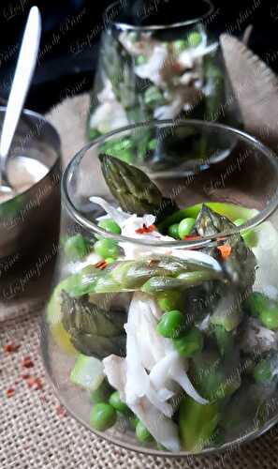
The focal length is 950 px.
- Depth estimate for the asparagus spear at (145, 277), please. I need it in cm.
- 29.9 centimeters
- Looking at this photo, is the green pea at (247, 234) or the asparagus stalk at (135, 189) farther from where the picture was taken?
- the asparagus stalk
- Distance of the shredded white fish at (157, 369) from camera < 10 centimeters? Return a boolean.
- false
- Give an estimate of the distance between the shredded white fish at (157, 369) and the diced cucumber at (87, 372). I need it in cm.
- 3.4 centimeters
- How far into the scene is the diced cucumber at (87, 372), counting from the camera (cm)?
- 32.8 centimeters
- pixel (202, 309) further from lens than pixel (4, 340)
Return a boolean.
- false
